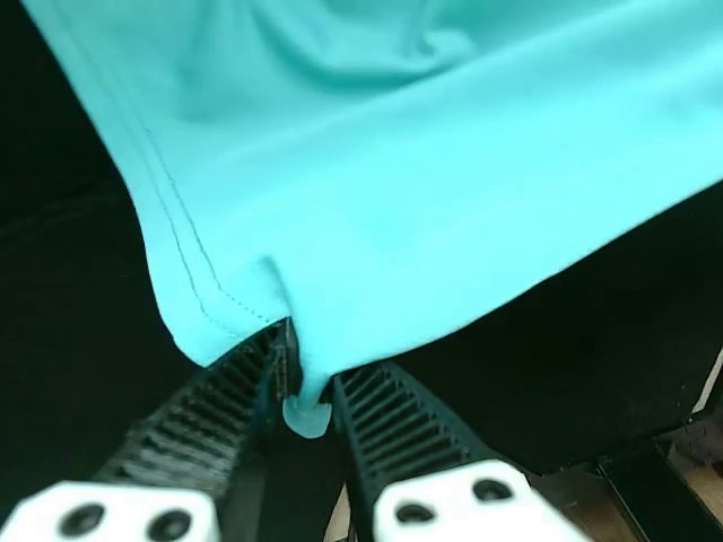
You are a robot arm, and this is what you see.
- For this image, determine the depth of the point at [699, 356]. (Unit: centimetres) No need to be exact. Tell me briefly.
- The range from the camera to the point at [699, 356] is 26 centimetres.
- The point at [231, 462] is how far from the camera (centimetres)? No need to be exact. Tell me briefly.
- The point at [231, 462] lies at roughly 8 centimetres from the camera.
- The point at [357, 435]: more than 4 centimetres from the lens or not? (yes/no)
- Yes
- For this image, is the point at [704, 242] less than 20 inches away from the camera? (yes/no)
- Yes
